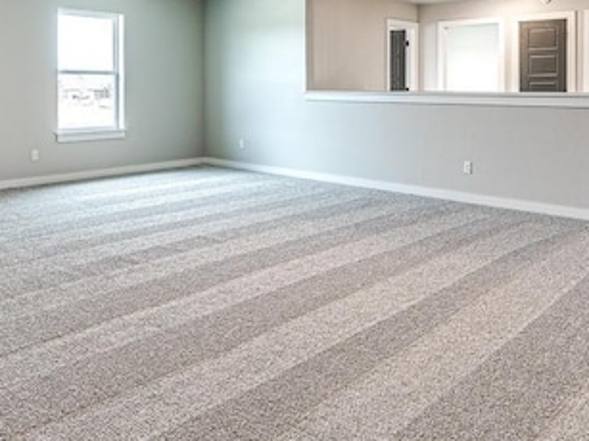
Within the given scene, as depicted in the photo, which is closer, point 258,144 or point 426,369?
point 426,369

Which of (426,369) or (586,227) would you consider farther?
(586,227)

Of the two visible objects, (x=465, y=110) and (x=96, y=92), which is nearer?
(x=465, y=110)

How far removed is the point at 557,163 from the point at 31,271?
4385mm

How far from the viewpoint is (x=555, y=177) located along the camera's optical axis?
5791 mm

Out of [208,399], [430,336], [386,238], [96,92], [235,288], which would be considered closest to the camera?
[208,399]

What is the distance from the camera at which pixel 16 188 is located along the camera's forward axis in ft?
23.1

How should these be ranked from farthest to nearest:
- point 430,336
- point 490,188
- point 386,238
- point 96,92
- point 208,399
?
point 96,92 > point 490,188 > point 386,238 > point 430,336 > point 208,399

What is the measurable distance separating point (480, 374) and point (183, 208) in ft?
12.5

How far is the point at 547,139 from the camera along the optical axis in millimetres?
5796

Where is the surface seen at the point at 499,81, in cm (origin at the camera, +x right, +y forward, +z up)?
(294, 918, 201)

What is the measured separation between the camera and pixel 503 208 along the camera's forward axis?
6.10m

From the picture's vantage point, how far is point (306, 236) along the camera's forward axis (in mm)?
4921

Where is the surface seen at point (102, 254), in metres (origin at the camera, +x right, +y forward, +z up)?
(-1.30, 4.41, -0.21)

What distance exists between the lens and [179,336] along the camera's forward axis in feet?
9.91

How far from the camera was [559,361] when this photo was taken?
2803 mm

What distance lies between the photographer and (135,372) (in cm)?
266

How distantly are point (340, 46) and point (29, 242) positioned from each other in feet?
16.3

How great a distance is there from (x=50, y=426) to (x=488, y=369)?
1659mm

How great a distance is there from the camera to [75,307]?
3387mm

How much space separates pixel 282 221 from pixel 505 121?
2.35 meters

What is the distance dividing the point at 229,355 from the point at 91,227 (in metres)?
2.79

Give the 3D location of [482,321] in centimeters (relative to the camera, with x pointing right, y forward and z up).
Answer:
(90, 323, -47)
